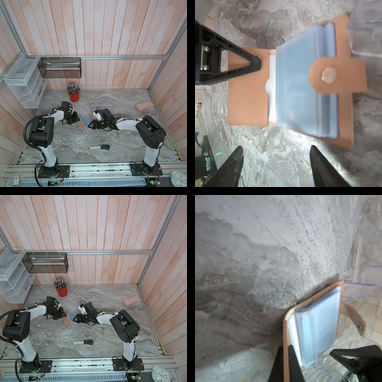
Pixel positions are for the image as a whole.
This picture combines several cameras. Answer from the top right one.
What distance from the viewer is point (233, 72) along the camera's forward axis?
4.93 inches

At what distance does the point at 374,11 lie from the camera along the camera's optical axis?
9.0 cm

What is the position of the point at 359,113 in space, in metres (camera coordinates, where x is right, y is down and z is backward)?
(0.058, 0.016, -0.094)

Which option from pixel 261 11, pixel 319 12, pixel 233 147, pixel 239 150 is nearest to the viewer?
pixel 239 150

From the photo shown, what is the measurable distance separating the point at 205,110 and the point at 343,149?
1.631 feet

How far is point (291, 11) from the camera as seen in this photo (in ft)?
0.463

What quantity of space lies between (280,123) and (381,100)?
0.306 ft

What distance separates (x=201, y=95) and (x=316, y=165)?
607mm

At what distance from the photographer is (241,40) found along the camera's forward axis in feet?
0.741

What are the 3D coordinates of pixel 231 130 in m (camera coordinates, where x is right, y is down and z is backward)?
(-0.139, 0.085, -0.240)

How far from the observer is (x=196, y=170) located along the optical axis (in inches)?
10.85

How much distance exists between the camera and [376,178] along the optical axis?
8.7cm

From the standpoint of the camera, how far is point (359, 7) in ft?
0.316

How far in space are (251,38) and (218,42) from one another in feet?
0.315

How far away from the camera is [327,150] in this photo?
10.8 cm

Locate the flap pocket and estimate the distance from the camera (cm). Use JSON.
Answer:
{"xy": [271, 84], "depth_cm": 13.8}

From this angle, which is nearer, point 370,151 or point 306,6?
point 370,151

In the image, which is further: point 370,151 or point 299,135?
point 299,135
